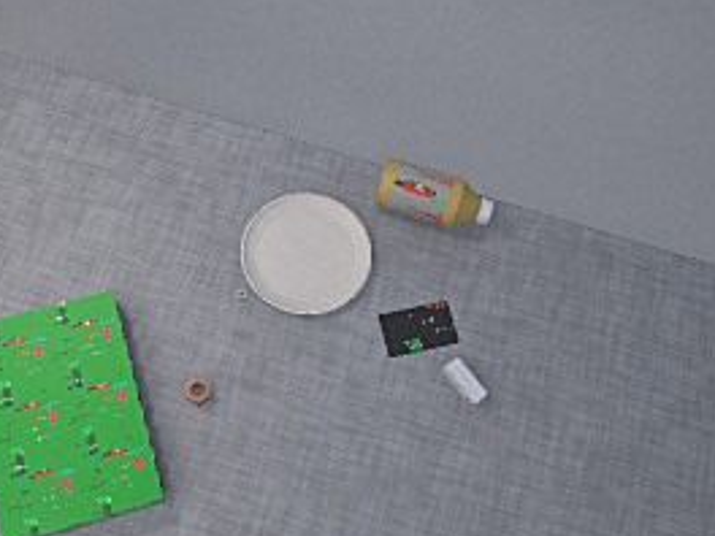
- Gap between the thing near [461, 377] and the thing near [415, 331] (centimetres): 2.1
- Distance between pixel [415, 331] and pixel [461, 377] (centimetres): 7.9
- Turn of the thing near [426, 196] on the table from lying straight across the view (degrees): 16
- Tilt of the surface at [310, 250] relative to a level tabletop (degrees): 0
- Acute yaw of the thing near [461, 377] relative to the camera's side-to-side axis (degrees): 52
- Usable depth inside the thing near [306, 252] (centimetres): 0.9
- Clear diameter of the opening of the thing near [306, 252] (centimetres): 14.9
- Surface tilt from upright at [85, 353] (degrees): 90
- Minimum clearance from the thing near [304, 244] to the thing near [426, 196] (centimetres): 2.6
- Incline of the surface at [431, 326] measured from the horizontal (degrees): 0
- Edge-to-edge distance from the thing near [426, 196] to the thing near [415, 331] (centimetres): 8.9
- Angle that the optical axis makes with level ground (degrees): 67
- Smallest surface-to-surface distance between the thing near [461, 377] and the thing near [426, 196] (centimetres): 16.1
